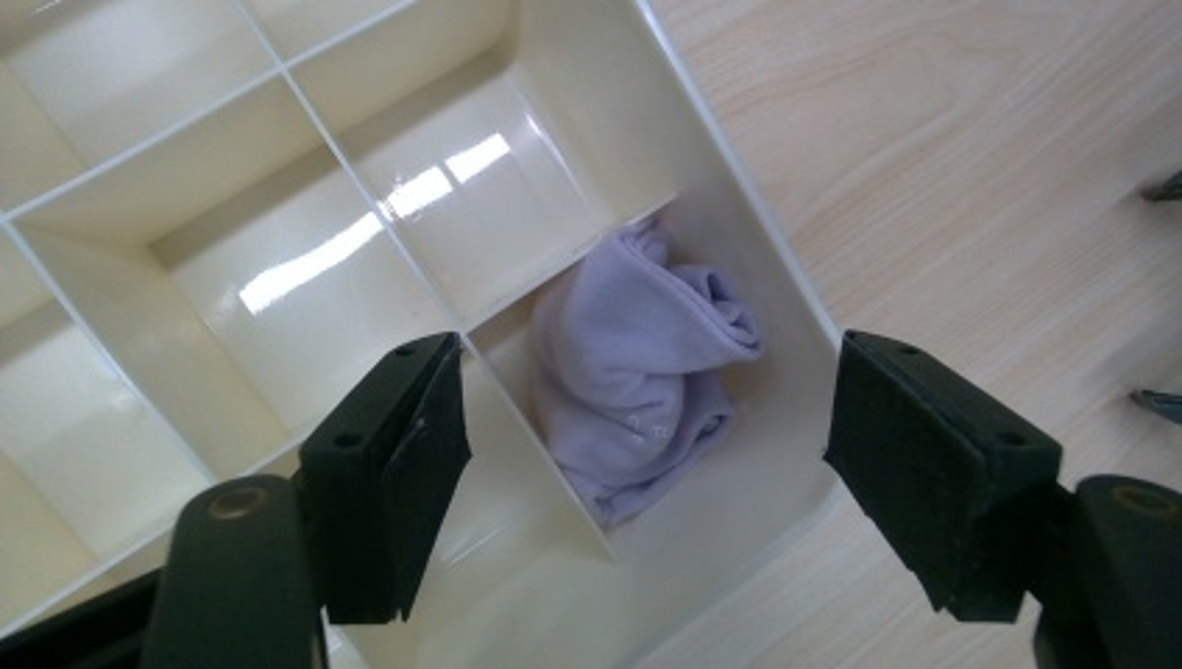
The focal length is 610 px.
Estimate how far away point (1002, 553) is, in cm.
6.9
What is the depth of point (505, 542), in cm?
18.0
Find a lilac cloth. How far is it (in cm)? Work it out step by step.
Position in the image: (642, 372)
Edges: (550, 448), (724, 275)
Span in pixels = sqrt((724 - 550)^2 + (448 - 275)^2) = 245 px
Actual span: about 5.9 cm
Distance = focal length * actual span / span in pixels = 610 * 5.9 / 245 = 14.7 cm
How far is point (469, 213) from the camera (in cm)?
17.3
